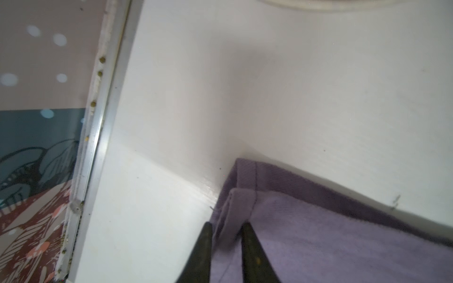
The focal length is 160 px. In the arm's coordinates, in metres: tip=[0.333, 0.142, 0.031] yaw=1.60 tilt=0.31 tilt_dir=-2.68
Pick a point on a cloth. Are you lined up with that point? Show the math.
Cloth: pixel (328, 239)
Spot straight below the gripper: (225, 228)
Error right in the image: about 0.061 m
Error up in the image: about -0.007 m
Image right, in the arm's axes = (cos(yaw), sin(yaw)) = (cos(1.60), sin(1.60)) = (-0.029, 1.000)
Image up, in the arm's axes = (-sin(yaw), cos(yaw)) = (-1.000, -0.029)
Move = error right * image right + error up * image up = 0.061 * (-0.029, 1.000) + (-0.007) * (-1.000, -0.029) = (0.005, 0.061) m
Goal = tip + move = (0.333, 0.142) + (0.005, 0.061) = (0.338, 0.203) m
Distance to move = sqrt(0.005^2 + 0.061^2) = 0.061 m
Lined up (within 0.02 m)? 0.061 >= 0.02, so no
